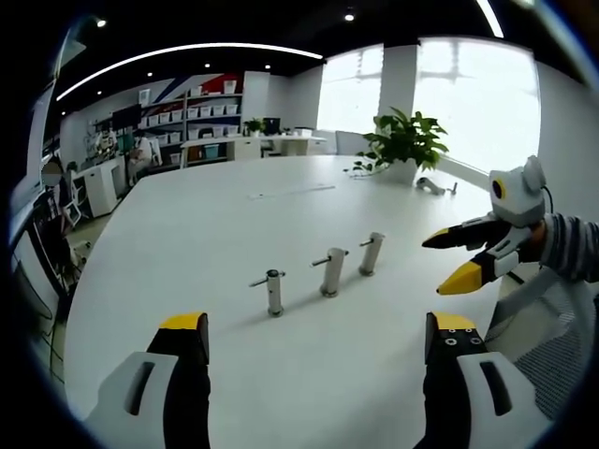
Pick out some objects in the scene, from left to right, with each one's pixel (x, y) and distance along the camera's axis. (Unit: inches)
white storage bin: [174, 137]; 141.2 in
white storage bin: [177, 115]; 133.1 in
white storage bin: [193, 134]; 149.0 in
teal storage bin: [211, 152]; 155.9 in
white storage bin: [217, 110]; 152.4 in
white storage bin: [217, 131]; 160.8 in
white storage bin: [229, 86]; 150.4 in
white storage bin: [233, 130]; 168.4 in
green potted plant: [255, 125]; 114.7 in
green potted plant: [400, 144]; 30.0 in

